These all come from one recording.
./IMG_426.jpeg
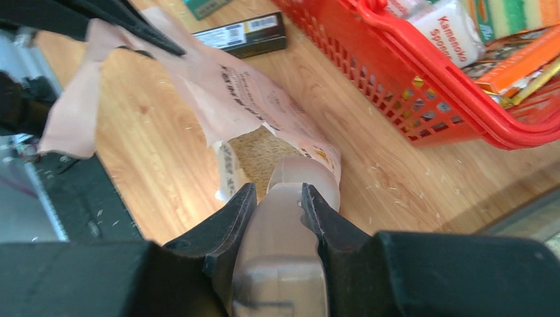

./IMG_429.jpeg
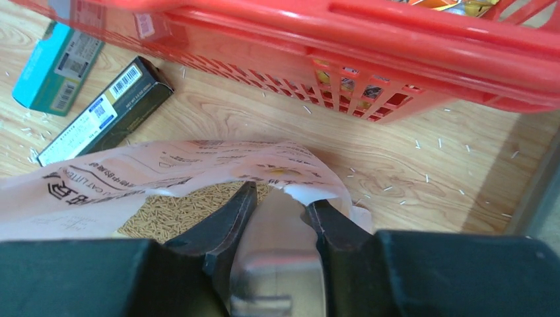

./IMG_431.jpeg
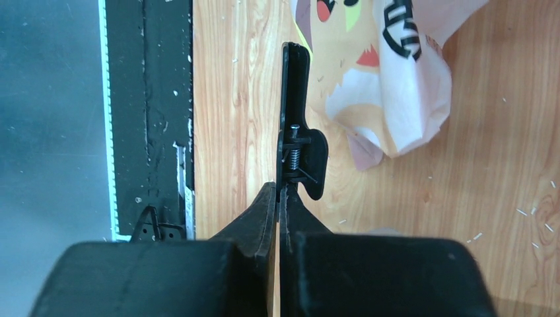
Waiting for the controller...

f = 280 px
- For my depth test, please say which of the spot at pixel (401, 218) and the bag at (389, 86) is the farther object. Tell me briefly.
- The spot at pixel (401, 218) is further away.
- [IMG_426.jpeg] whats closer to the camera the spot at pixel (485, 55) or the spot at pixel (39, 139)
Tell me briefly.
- The spot at pixel (485, 55) is nearer.
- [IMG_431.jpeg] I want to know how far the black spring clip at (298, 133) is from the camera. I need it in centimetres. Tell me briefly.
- The camera is 13.3 cm from the black spring clip at (298, 133).
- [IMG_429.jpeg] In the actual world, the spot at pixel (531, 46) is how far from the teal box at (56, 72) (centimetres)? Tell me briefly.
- 46.0 cm
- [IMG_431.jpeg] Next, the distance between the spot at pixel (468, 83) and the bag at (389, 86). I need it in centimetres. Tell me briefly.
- About 18.1 cm.
